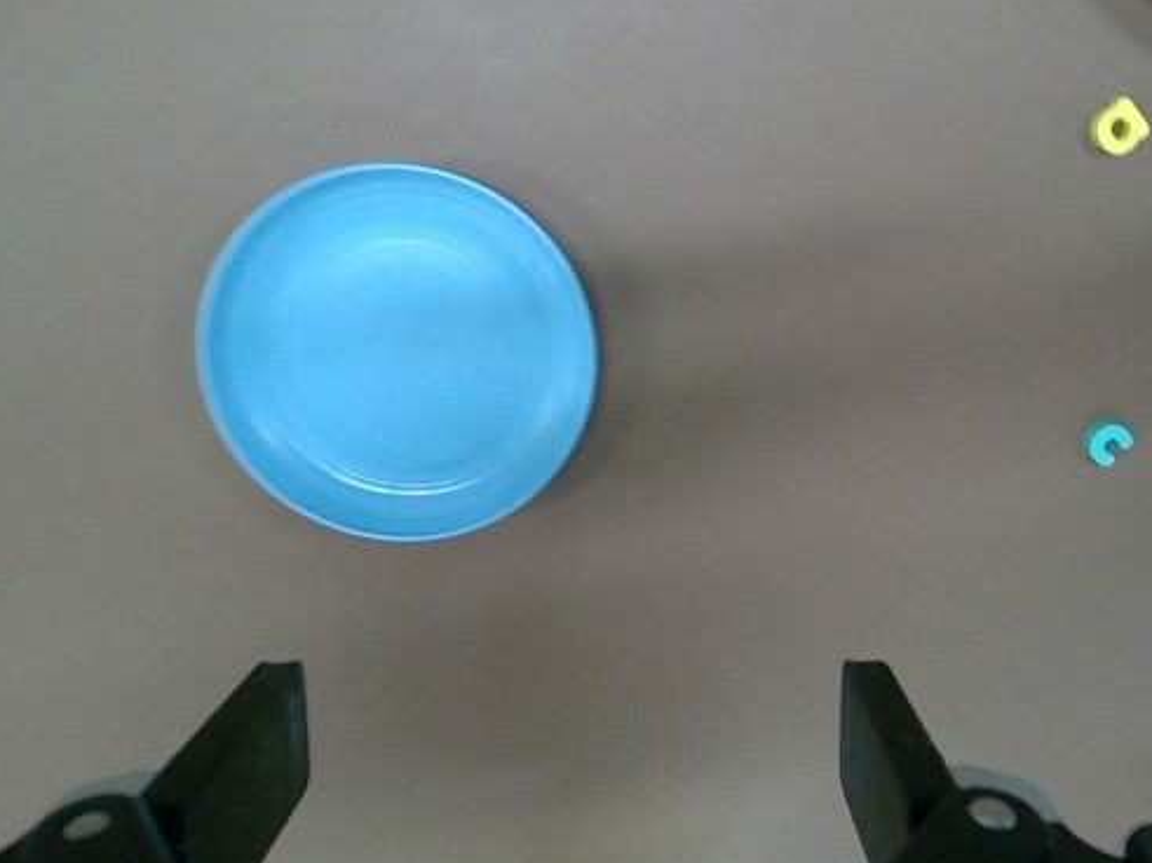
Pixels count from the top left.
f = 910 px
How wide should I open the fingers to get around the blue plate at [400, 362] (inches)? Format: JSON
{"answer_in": 7.8}
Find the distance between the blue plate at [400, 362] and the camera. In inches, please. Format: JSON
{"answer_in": 18.8}
